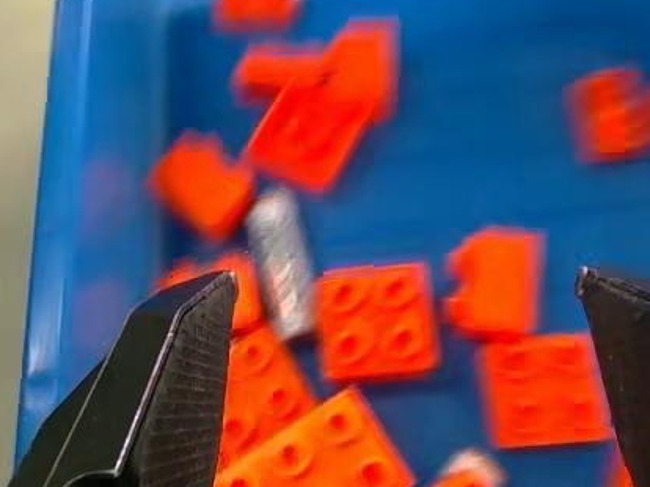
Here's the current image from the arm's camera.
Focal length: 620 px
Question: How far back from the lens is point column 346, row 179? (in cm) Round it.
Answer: about 21 centimetres

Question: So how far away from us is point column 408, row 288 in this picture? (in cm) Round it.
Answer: about 18 centimetres

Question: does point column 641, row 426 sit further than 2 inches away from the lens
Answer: yes

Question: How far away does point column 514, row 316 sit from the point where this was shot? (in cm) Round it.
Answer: about 18 centimetres

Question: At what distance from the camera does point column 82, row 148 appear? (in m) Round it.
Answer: about 0.16 metres

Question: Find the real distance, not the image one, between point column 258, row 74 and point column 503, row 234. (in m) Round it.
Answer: about 0.10 metres

